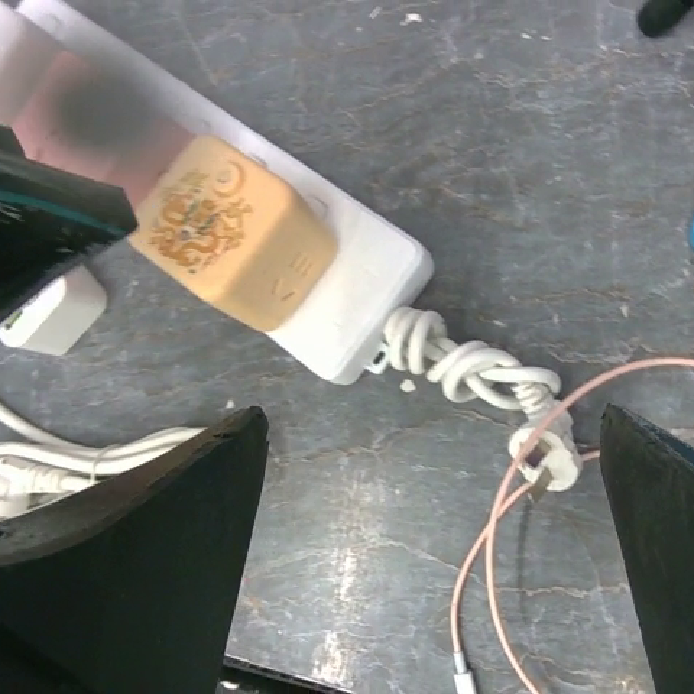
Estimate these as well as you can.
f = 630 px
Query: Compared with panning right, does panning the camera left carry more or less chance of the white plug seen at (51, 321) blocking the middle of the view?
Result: more
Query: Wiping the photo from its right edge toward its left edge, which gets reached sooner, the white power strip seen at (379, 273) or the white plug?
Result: the white power strip
